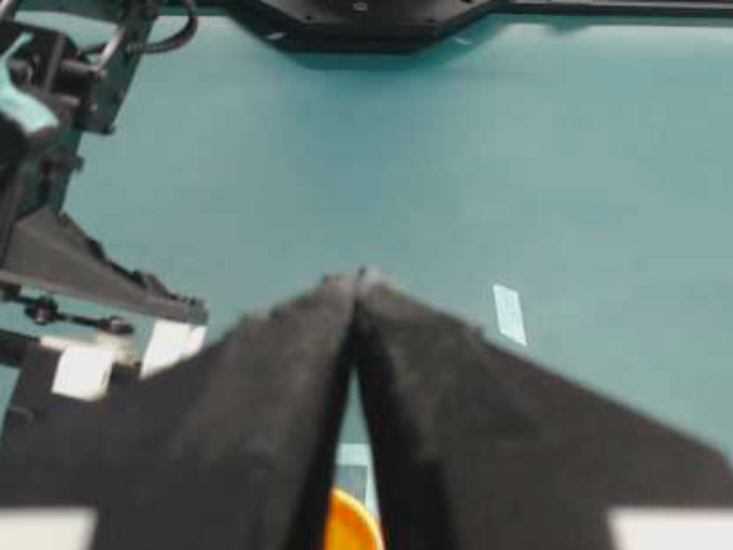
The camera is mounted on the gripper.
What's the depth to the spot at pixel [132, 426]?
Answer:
around 0.070 meters
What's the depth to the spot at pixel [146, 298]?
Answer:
around 0.338 meters
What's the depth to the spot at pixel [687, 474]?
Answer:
around 0.064 meters
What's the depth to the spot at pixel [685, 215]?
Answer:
around 0.604 meters
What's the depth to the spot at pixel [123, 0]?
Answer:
around 0.395 meters
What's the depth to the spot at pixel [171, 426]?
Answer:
around 0.070 meters
